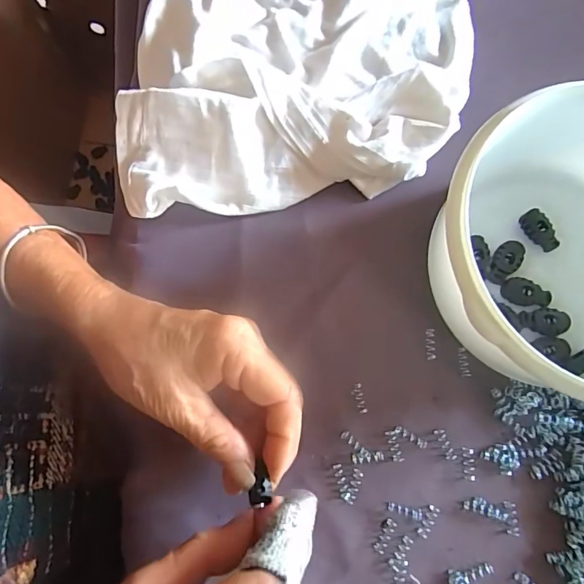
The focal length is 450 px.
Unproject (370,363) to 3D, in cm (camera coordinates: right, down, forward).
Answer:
(4.8, 4.3, 27.0)

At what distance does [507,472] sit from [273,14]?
314mm

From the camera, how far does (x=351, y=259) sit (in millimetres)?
283

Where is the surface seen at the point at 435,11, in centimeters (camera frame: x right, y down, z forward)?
(9.3, -18.3, 30.2)

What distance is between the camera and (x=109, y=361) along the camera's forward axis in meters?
0.22

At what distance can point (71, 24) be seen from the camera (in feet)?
2.33

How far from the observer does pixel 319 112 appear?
273 millimetres

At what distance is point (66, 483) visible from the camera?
11.13 inches

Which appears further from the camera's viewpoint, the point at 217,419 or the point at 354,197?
the point at 354,197

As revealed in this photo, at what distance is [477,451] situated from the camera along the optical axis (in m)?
0.26

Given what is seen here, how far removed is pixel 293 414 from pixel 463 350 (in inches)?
4.79

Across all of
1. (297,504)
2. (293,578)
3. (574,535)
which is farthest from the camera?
(574,535)

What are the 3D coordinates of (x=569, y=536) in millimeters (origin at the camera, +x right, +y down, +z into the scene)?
(157, 138, 250)

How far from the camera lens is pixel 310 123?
275mm

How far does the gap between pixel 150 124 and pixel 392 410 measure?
23.0 centimetres

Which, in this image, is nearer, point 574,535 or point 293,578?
point 293,578

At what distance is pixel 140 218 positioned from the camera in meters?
0.29

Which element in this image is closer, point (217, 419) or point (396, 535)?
point (217, 419)

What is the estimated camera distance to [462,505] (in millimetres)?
256

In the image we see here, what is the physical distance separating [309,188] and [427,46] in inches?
4.61

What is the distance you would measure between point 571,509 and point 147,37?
38.5 cm

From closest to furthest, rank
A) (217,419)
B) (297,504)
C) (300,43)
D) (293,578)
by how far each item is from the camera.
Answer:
1. (293,578)
2. (297,504)
3. (217,419)
4. (300,43)

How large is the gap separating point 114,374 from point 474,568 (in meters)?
0.22
